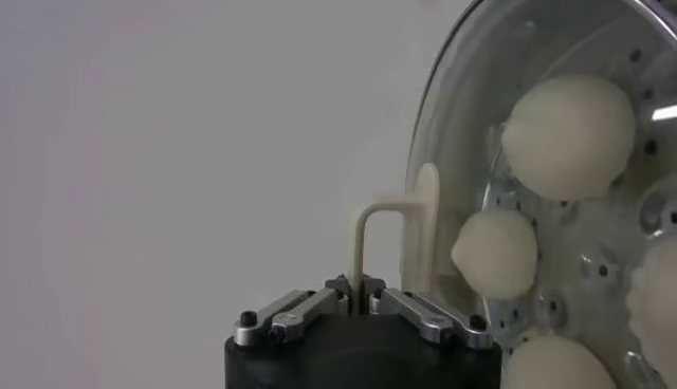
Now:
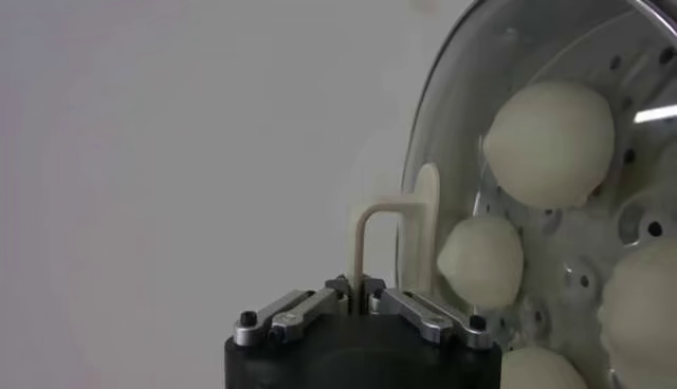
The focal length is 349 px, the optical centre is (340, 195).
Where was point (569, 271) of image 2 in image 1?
[587, 261]
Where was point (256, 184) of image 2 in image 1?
[260, 179]
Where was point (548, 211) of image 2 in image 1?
[563, 203]
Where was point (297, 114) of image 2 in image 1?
[301, 108]
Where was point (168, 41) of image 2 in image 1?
[169, 34]
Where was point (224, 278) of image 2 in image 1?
[229, 274]
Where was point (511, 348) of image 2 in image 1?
[525, 338]
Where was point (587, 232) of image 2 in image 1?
[605, 222]
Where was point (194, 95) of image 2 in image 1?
[195, 89]
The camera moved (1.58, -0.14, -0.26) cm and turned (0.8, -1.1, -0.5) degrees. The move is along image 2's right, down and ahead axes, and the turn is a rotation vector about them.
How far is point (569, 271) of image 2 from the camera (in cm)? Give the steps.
Same point in image 1: (587, 261)
Lens distortion: small
Without the rotation = (587, 261) rotated by (-0.8, 1.1, 0.5) degrees = (597, 269)
Disparity in x = 597 − 569 = 28 px
Pixels from centre = 597 − 340 = 257 px
Depth = (focal length × move right − pixels from centre × move ahead) / disparity = (349 × 1.58 − 257 × (-0.26)) / 28 = (551.42 − (-66.82)) / 28 = 618.24 / 28 = 22.1 cm
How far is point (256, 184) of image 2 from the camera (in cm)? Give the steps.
Same point in image 1: (260, 179)
Lens distortion: small
Without the rotation = (260, 179) rotated by (-0.8, 1.1, 0.5) degrees = (267, 183)
Disparity in x = 267 − 256 = 11 px
Pixels from centre = 267 − 340 = -73 px
Depth = (focal length × move right − pixels from centre × move ahead) / disparity = (349 × 1.58 − (-73) × (-0.26)) / 11 = (551.42 − 18.98) / 11 = 532.44 / 11 = 48.4 cm
